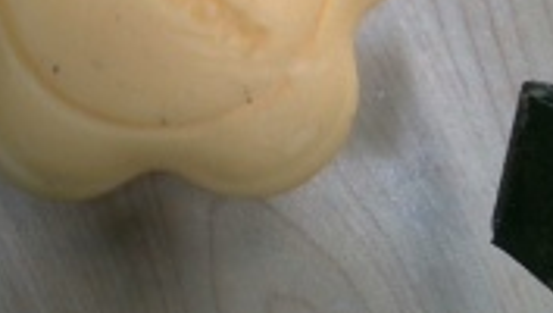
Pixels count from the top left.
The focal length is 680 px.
The camera's distance to the spot at (542, 239) comes out to 89 mm.
Along the camera's viewing axis, the spot at (501, 302) is 136 mm out.
Out of the spot at (114, 133) and the spot at (432, 192), closest to the camera is the spot at (114, 133).
In this image, the depth of the spot at (35, 295) is roughly 115 mm.
Subtracting the depth of the spot at (1, 133) from that of the spot at (413, 45) gives 39 mm.
